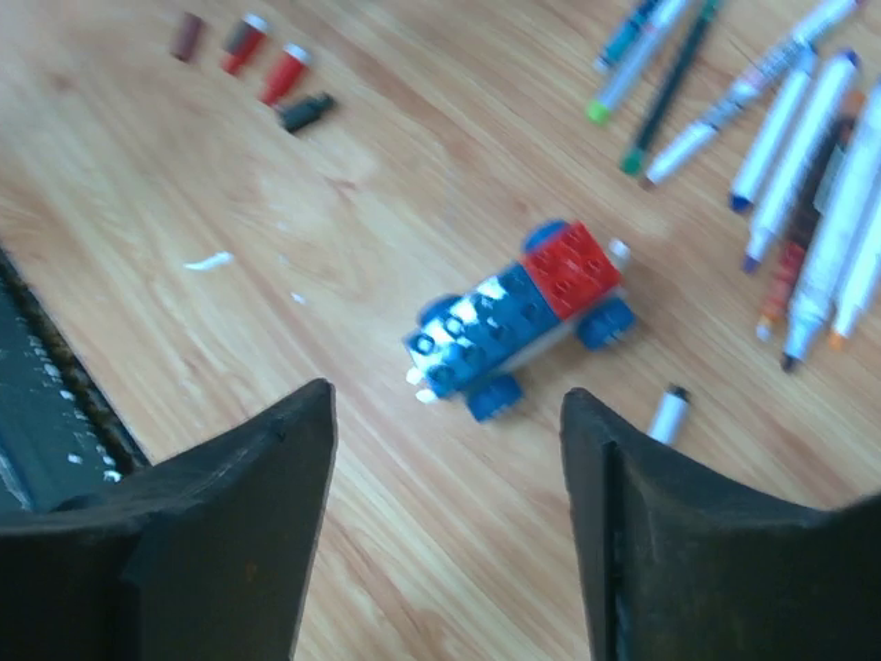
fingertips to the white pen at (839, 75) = 0.249 m
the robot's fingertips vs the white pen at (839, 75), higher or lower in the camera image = lower
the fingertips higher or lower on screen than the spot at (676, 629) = higher
